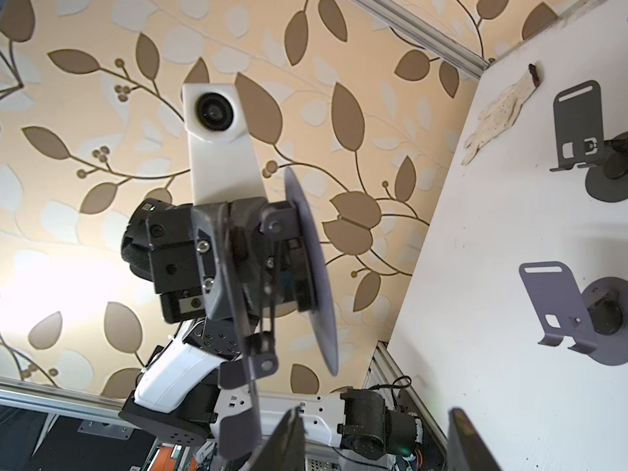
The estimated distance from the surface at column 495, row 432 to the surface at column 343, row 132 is 66.5cm.
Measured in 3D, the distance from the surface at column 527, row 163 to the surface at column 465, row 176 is 19.9cm.
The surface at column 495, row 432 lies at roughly 38.5cm from the camera.
